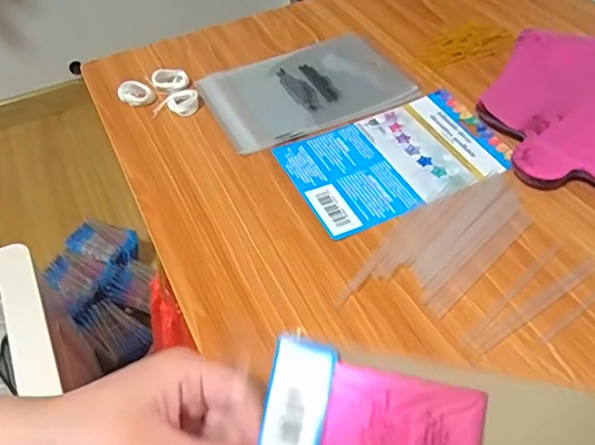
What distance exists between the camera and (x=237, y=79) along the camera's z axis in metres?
0.545

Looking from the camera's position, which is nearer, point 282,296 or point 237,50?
point 282,296

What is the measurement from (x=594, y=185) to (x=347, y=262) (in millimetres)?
203

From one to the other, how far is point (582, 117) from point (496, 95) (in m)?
0.074

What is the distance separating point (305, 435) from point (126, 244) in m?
1.062

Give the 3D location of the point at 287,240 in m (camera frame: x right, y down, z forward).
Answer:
(-0.007, 0.013, 0.399)

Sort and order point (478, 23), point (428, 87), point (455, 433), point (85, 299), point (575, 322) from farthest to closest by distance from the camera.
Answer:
1. point (85, 299)
2. point (478, 23)
3. point (428, 87)
4. point (575, 322)
5. point (455, 433)

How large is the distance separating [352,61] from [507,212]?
236mm

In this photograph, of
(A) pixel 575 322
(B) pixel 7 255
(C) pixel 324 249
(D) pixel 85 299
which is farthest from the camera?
(D) pixel 85 299

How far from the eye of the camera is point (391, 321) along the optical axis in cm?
35.7

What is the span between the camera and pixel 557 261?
0.379m

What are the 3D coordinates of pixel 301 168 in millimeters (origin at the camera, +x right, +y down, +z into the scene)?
(3, -46, 449)

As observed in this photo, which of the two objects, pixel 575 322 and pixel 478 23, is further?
pixel 478 23

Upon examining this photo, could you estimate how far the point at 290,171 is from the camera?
1.462 ft

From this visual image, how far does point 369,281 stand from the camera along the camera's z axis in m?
0.369

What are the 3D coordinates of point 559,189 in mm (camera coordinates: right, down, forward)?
(209, -26, 425)

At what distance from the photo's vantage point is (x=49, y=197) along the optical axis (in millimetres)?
1560

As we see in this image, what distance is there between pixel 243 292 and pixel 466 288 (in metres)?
0.154

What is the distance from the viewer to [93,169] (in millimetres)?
1565

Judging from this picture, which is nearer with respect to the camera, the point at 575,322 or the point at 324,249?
the point at 575,322

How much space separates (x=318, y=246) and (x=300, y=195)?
0.053 m

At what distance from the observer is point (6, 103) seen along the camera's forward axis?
67.55 inches

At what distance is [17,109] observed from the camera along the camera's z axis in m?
1.756
